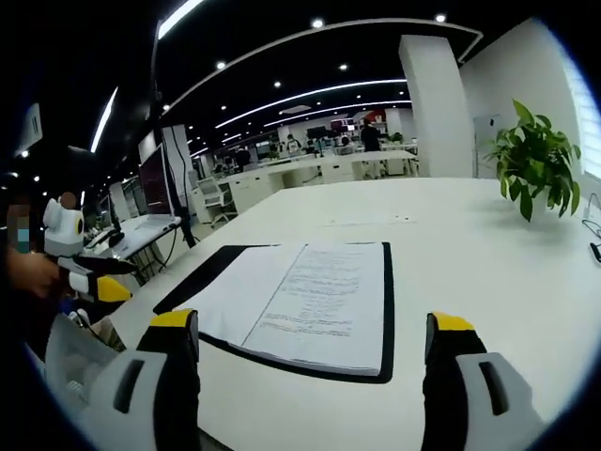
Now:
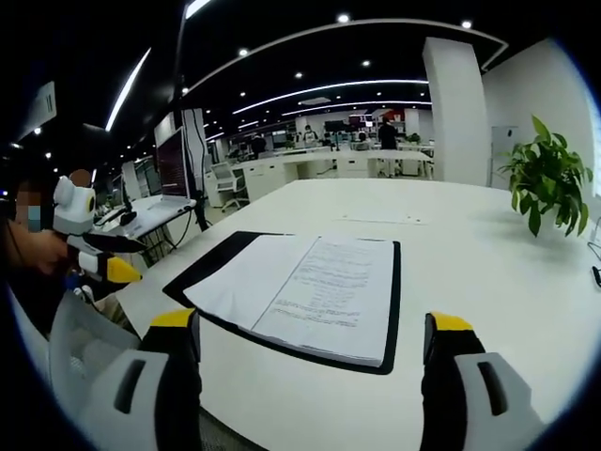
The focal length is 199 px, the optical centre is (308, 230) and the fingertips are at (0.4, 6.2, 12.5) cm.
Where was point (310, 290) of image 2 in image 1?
[299, 301]
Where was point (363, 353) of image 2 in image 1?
[359, 363]
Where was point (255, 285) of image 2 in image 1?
[244, 299]
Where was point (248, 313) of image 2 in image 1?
[238, 328]
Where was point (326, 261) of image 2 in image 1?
[314, 269]
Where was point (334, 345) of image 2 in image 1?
[327, 356]
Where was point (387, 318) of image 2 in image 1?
[382, 324]
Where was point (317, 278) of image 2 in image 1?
[306, 288]
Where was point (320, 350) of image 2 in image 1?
[313, 363]
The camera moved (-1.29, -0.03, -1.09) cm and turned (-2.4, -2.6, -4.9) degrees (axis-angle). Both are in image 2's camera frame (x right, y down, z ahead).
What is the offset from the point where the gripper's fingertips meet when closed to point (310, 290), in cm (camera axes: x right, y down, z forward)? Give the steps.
Same point in image 1: (299, 301)
Lens distortion: small
Corrected for the turn = (299, 301) rotated by (2.4, 2.6, 4.9) degrees = (303, 291)
Disparity in x = 303 − 310 = -7 px, too small to triangulate
Depth ≈ 32.1 cm
Right of the camera ≈ 0.3 cm
Down from the camera ≈ 10.0 cm
From the fingertips = (right, down, depth) − fingertips = (0.3, 10.0, 32.1) − (0.4, 6.2, 12.5) = (-0.1, 3.8, 19.6) cm
Between the fingers? no
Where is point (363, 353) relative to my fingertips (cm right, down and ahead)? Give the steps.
Same point in image 1: (359, 363)
Lens distortion: too large to triangulate
Depth ≈ 19.9 cm
Right of the camera ≈ 6.7 cm
Down from the camera ≈ 14.8 cm
From the fingertips = (right, down, depth) − fingertips = (6.7, 14.8, 19.9) − (0.4, 6.2, 12.5) = (6.3, 8.6, 7.4) cm
Between the fingers? no
